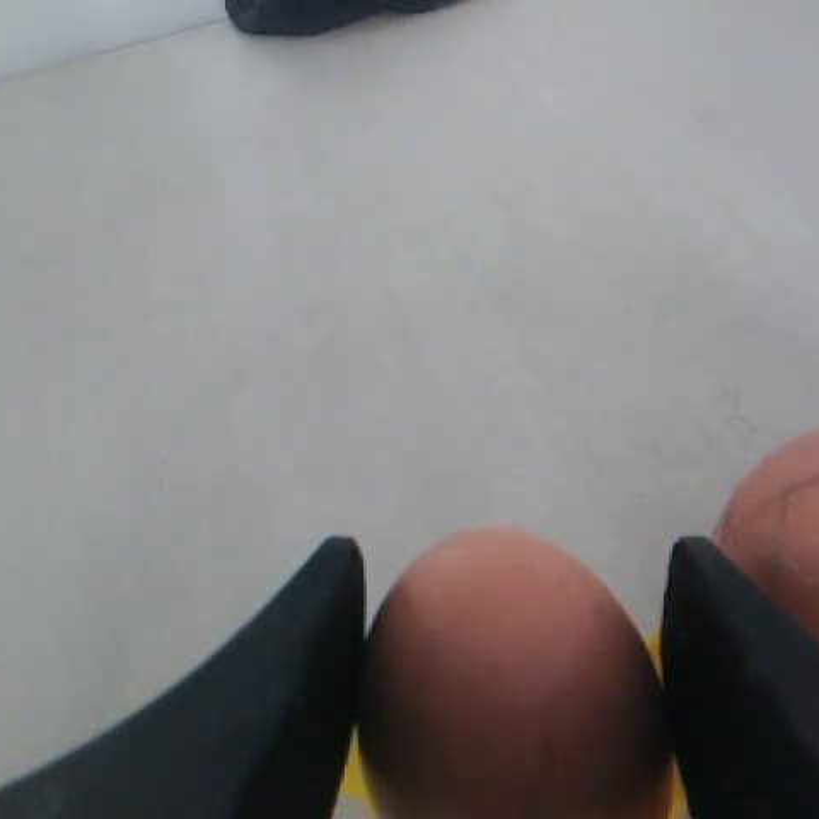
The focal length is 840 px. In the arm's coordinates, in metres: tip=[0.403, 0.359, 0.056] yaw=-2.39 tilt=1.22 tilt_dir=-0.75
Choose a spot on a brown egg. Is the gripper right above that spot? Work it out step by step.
Brown egg: pixel (512, 685)
Spot straight below the gripper: (518, 597)
Gap right in the picture ≈ 0.001 m
Gap up in the picture ≈ -0.018 m
Picture right, in the arm's axes = (cos(yaw), sin(yaw)) = (cos(-2.39), sin(-2.39)) = (-0.731, -0.683)
Picture up, in the arm's axes = (-sin(yaw), cos(yaw)) = (0.683, -0.731)
Move = gap right × picture right + gap up × picture up = 0.001 × (-0.731, -0.683) + (-0.018) × (0.683, -0.731) = (-0.013, 0.012) m
New position = tip + move = (0.403, 0.359) + (-0.013, 0.012) = (0.390, 0.371) m
Distance to move = √((-0.013)² + 0.012²) = 0.018 m
Lined up (within 0.02 m)? 0.018 < 0.02, so yes
